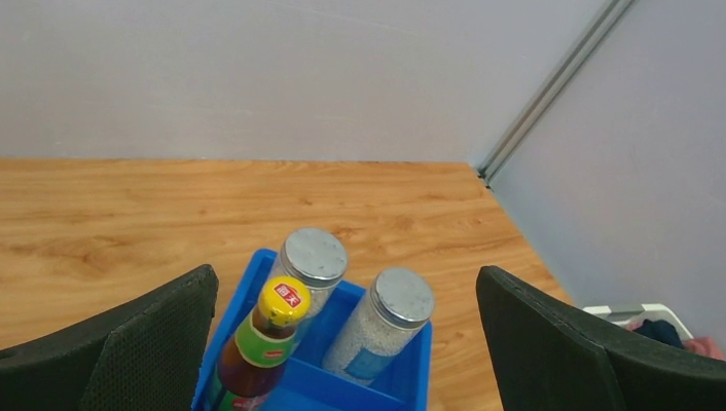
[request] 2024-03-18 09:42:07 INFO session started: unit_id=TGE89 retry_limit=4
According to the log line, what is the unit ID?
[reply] TGE89
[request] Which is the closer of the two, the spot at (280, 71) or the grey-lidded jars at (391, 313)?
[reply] The grey-lidded jars at (391, 313).
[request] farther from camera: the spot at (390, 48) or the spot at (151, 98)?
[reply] The spot at (390, 48).
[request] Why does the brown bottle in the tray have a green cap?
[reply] The cap of the brown bottle is yellow with a red marking on top, not green.
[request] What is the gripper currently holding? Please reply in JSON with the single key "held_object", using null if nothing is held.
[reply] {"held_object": null}
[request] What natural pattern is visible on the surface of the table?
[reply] Wood grain
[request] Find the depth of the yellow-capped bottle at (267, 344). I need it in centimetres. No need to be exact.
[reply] 30 centimetres.
